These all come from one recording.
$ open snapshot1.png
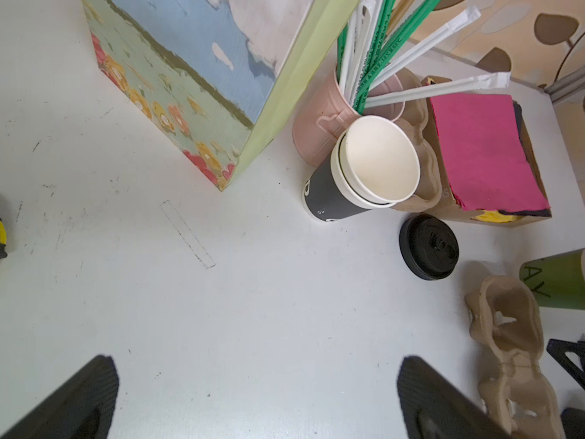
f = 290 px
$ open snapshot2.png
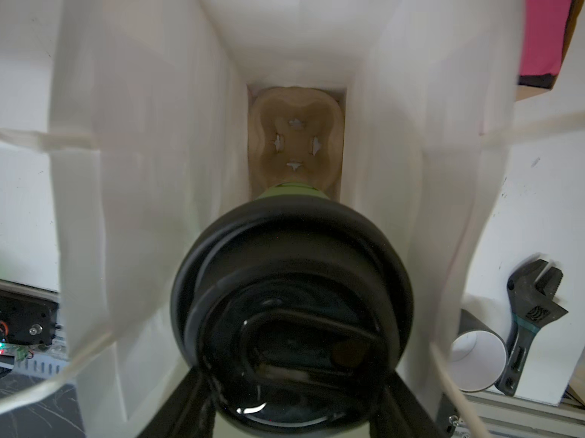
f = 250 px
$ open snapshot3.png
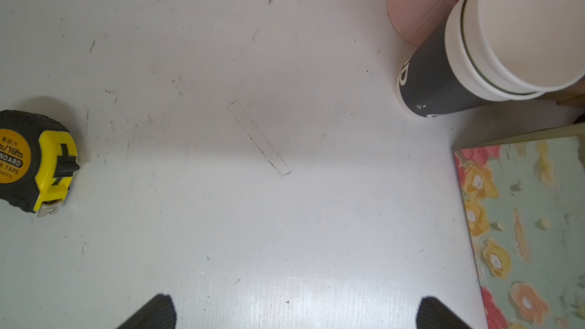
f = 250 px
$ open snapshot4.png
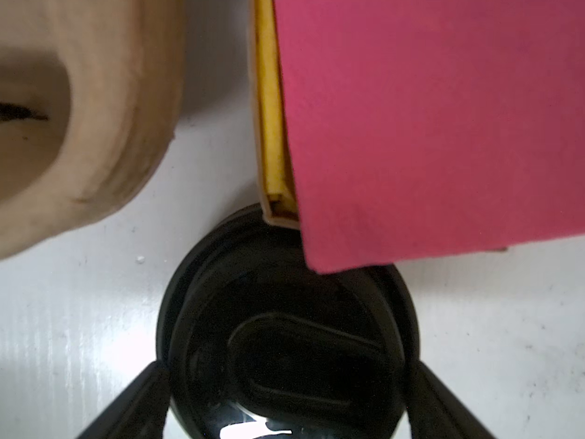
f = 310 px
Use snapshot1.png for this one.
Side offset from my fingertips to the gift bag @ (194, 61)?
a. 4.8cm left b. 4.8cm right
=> a. 4.8cm left
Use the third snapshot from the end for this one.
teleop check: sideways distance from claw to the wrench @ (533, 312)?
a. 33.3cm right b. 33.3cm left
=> a. 33.3cm right
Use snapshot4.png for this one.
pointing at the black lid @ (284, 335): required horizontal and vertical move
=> 0.0cm right and 1.1cm up
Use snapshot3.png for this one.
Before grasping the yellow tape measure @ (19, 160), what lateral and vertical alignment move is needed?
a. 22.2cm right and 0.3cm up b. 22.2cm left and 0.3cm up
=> b. 22.2cm left and 0.3cm up
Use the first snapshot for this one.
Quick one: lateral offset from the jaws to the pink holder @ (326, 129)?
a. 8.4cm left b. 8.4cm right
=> b. 8.4cm right
